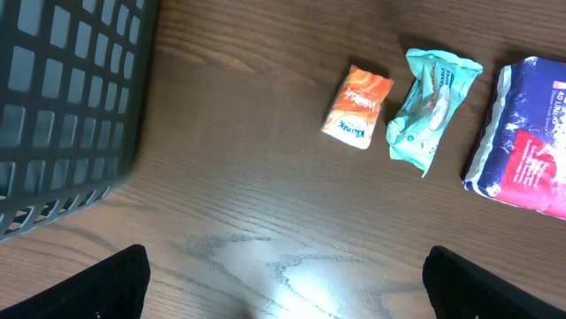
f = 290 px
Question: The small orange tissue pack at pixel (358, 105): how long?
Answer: Around 7.4 cm

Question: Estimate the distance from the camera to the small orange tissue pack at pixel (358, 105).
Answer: Around 28.5 cm

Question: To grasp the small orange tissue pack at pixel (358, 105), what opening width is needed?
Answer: Around 4.6 cm

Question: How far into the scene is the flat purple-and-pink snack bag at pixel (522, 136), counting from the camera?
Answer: Around 24.9 cm

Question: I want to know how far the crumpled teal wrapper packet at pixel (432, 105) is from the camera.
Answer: Around 27.1 cm

